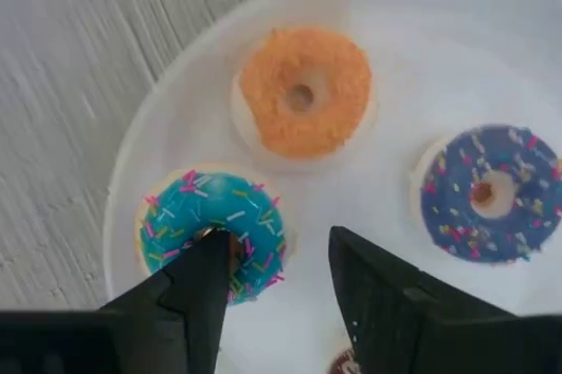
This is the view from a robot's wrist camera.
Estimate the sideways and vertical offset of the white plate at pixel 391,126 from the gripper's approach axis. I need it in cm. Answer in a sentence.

Move the gripper 4.1 centimetres to the right and 3.3 centimetres up.

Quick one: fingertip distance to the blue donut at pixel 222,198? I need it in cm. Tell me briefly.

approx 2.8 centimetres

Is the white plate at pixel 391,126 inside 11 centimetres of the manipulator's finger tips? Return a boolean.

true

